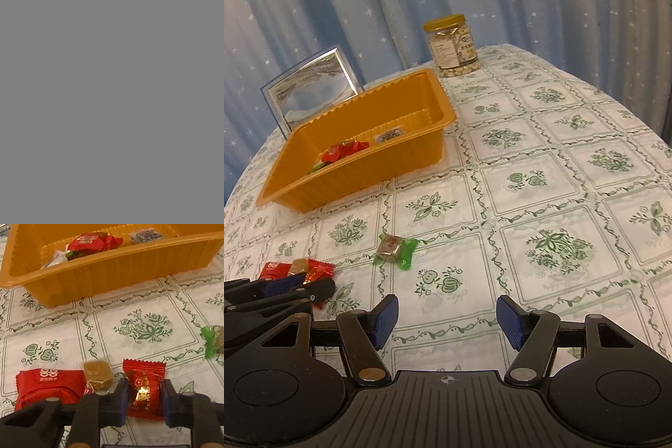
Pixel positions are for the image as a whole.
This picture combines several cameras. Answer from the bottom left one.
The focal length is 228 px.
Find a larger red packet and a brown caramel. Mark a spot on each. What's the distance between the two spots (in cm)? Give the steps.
Larger red packet: at (49, 387), depth: about 14.4 cm
Brown caramel: at (96, 374), depth: about 16.5 cm
Difference across the image: about 3.0 cm
Depth difference = 16.5 - 14.4 = 2.1 cm
Total distance = sqrt(difference across the image^2 + depth difference^2) = sqrt(3.0^2 + 2.1^2) = 3.7 cm
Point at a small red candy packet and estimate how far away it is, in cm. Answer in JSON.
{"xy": [144, 387], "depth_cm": 14.2}
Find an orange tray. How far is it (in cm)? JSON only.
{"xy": [118, 273], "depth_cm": 22.6}
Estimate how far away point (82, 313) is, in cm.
22.7
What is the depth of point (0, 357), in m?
0.190
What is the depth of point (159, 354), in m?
0.193
